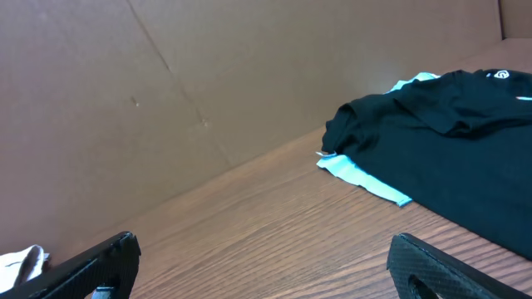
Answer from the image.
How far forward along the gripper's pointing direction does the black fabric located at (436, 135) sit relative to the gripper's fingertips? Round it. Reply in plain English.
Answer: Roughly 27 cm ahead of the tips.
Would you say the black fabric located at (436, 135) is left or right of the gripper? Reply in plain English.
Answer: Hmm, right.
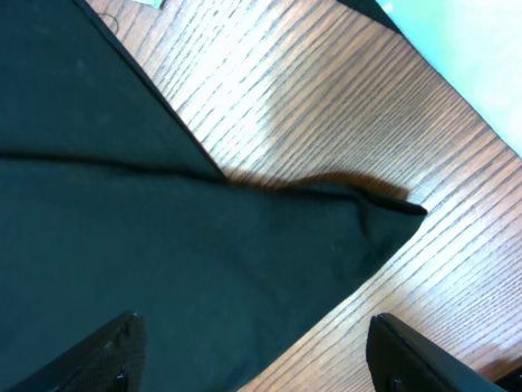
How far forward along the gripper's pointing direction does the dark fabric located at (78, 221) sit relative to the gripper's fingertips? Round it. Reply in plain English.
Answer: Roughly 19 cm ahead of the tips.
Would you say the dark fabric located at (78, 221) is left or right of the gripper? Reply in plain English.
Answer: Hmm, left.
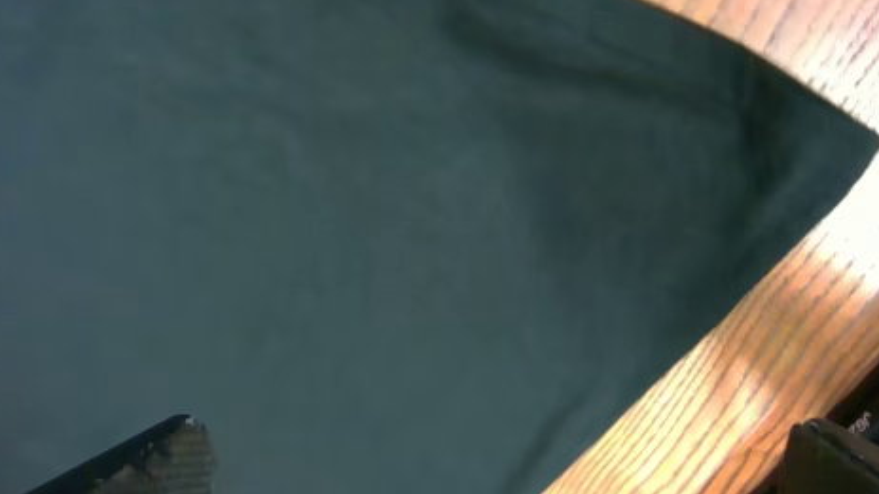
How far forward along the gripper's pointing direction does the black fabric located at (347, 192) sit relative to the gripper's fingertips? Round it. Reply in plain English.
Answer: Roughly 17 cm ahead of the tips.
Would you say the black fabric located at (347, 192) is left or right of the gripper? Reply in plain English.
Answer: Hmm, left.
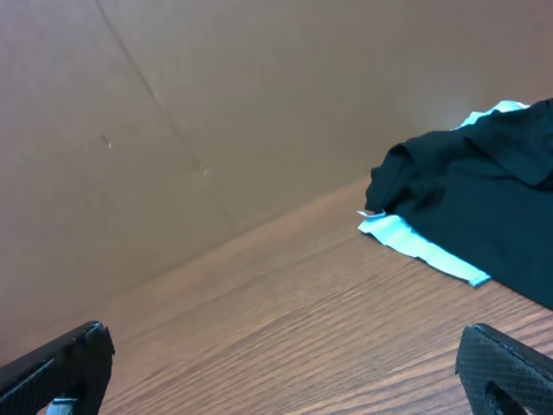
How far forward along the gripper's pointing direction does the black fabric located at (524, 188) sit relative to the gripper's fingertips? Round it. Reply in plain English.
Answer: Roughly 27 cm ahead of the tips.
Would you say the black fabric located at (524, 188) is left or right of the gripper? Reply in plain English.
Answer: Hmm, right.
